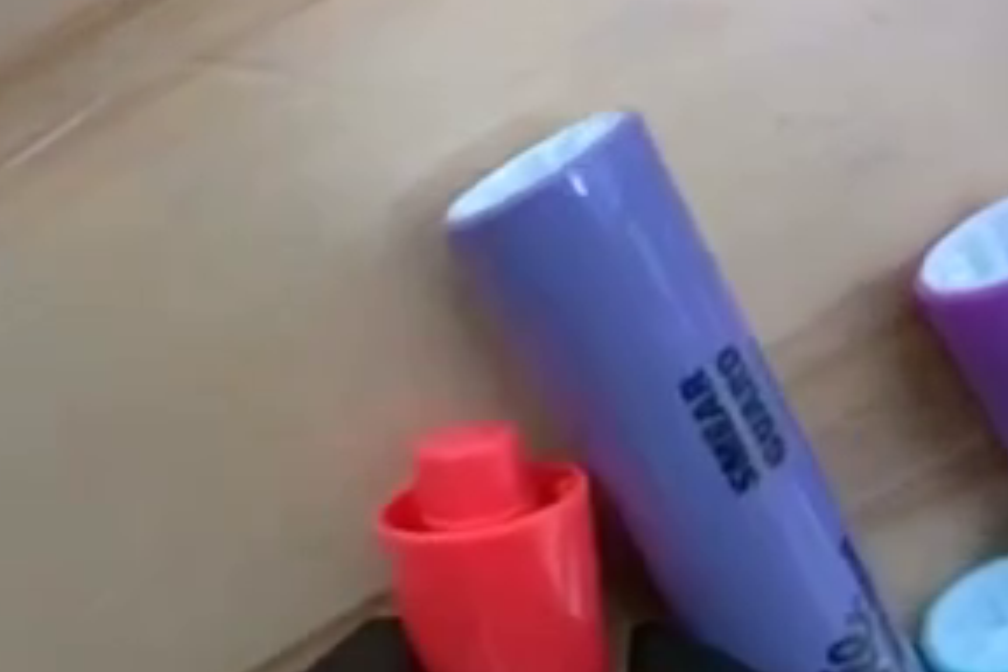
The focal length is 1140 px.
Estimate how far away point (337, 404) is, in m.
0.10
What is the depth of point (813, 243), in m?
0.11
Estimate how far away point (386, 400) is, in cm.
10.2
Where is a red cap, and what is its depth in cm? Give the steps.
Pixel: (488, 526)
Opposite edges: (400, 612), (598, 586)
Apparent size = √((598 - 400)² + (612 - 586)²) = 200 px
Real size ≈ 1.7 cm
Distance from the camera = focal length · real size / apparent size = 1140 · 1.7 / 200 = 9.7 cm
